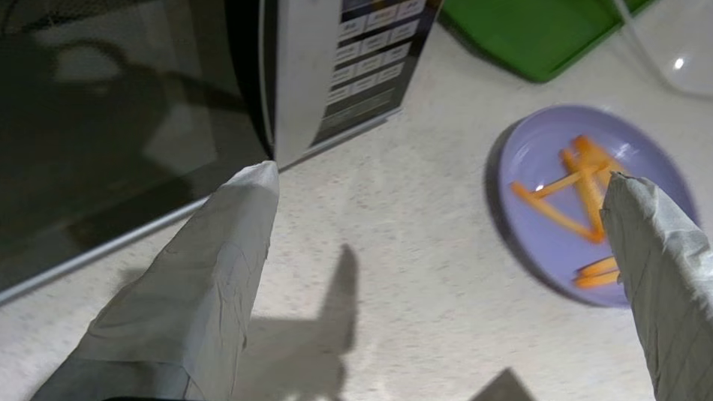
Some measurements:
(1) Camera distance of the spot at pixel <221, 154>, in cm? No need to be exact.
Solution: Roughly 32 cm.
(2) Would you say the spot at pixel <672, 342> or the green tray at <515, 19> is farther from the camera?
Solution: The green tray at <515, 19>, it's more distant.
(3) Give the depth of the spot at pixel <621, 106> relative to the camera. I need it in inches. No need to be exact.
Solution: Close to 18 in.
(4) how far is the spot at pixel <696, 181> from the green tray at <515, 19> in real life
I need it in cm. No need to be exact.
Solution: roughly 24 cm
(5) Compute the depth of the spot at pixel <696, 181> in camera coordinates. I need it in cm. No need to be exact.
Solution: 45 cm from the camera.
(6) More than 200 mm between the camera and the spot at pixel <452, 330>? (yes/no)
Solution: Yes.
